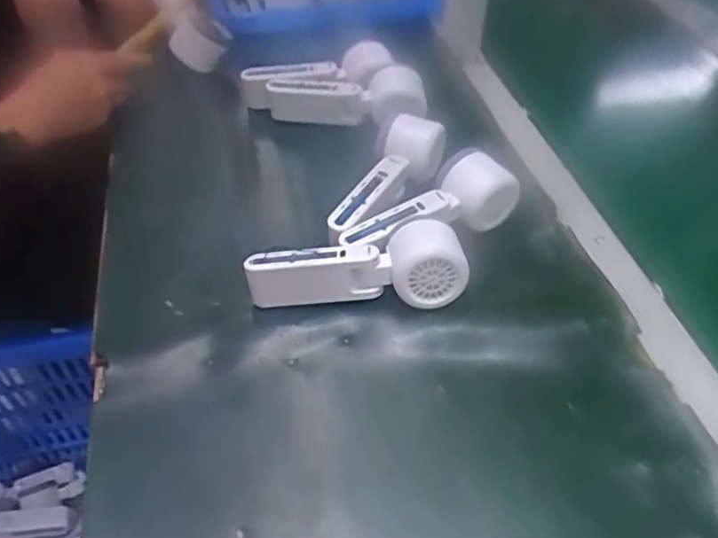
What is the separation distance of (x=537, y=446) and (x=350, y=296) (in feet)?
0.561

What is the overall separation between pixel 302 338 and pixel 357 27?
49.1 cm

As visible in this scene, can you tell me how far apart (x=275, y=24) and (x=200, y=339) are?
0.366 m

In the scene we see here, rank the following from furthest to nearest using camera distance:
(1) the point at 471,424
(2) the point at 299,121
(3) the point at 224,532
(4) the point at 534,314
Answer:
(2) the point at 299,121 → (4) the point at 534,314 → (1) the point at 471,424 → (3) the point at 224,532

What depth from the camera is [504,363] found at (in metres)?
0.435

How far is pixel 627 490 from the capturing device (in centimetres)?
38.4

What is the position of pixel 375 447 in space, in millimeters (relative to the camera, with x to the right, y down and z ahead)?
(11, 115, 405)

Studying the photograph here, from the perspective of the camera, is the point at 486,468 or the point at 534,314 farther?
the point at 534,314

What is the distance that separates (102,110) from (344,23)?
333mm

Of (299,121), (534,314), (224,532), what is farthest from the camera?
(299,121)

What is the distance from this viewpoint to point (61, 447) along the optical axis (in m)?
0.992

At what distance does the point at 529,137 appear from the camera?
0.631 m

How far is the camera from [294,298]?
47.5cm

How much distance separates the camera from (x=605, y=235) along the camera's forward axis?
548 millimetres

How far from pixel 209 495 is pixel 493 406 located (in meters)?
0.190

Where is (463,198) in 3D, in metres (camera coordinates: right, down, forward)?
(0.088, -0.060, 0.526)

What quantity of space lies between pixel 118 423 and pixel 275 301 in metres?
0.138

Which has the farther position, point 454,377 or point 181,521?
point 454,377

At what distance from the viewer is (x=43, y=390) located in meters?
0.885

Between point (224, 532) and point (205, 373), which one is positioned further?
point (205, 373)

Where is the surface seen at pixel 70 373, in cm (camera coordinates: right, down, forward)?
(-40.0, 14.5, 87.0)

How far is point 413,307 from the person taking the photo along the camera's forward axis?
477mm

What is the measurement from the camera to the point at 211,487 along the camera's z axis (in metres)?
0.389
